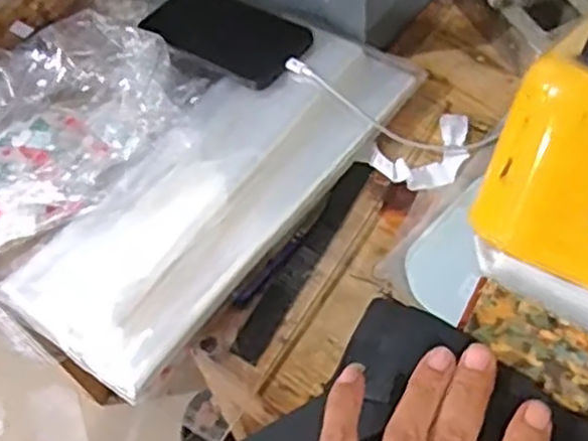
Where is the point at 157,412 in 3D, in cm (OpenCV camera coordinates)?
(-23.5, 33.1, 126.5)

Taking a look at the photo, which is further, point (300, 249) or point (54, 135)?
point (54, 135)

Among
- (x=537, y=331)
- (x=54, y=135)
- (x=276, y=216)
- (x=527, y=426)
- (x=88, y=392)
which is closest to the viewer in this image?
(x=527, y=426)

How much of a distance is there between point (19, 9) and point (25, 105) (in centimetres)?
16.7

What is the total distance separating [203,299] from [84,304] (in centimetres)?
8.6

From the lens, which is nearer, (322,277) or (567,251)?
(567,251)

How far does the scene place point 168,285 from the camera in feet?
1.777

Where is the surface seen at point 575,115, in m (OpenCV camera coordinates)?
(0.046, -0.017, 0.119)

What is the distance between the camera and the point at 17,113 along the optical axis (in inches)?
25.25

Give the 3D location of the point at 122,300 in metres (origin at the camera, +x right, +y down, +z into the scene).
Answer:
(-0.124, 0.058, 0.532)

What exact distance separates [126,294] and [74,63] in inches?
9.32

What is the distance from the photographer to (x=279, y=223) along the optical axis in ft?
1.871

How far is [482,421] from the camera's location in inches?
13.09

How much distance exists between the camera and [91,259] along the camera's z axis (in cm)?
55.5

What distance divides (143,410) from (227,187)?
0.809 metres

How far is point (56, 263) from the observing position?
1.830ft

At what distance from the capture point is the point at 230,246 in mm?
560

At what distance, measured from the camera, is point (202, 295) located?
1.770 feet

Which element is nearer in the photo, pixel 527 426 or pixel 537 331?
pixel 527 426

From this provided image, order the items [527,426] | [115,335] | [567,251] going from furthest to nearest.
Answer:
[115,335] > [527,426] > [567,251]

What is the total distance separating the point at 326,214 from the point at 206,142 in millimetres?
118

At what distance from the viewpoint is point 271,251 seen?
0.564 metres

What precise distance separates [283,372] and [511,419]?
228 millimetres
